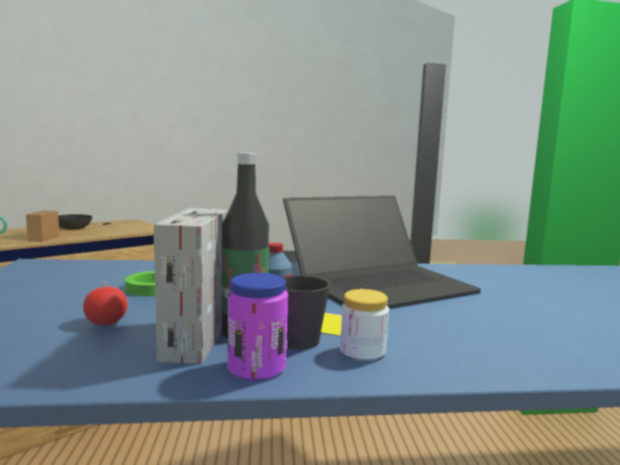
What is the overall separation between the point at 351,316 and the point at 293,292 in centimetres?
9.4

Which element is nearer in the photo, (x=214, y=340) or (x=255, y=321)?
(x=255, y=321)

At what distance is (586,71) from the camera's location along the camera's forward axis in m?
1.702

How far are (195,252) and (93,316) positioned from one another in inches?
10.44

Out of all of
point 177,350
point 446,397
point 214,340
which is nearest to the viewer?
point 446,397

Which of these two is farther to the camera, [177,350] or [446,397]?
[177,350]

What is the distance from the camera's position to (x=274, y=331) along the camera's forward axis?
2.187 ft

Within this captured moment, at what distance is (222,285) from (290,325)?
0.133 metres

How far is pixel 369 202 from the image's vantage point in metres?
1.312

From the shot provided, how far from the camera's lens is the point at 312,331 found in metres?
0.772

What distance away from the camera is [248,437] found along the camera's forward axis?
5.828 ft

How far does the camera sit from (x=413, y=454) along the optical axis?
1.689 meters

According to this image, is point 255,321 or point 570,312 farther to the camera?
point 570,312

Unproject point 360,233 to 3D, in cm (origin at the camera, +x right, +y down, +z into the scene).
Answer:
(13.0, 0.4, 125.5)

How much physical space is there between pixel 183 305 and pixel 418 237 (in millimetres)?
1685

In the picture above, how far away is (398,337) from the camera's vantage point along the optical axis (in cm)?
83.7

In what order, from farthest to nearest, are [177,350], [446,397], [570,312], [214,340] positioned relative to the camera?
[570,312], [214,340], [177,350], [446,397]

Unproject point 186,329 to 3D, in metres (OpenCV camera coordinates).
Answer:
(-0.175, 0.139, 0.714)

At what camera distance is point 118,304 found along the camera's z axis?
84.4 centimetres

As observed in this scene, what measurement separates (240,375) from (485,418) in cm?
157.6

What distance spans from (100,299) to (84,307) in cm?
3.2

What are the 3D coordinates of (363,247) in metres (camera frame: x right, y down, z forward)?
(0.138, 0.039, 1.242)

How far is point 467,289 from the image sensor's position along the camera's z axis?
1088mm
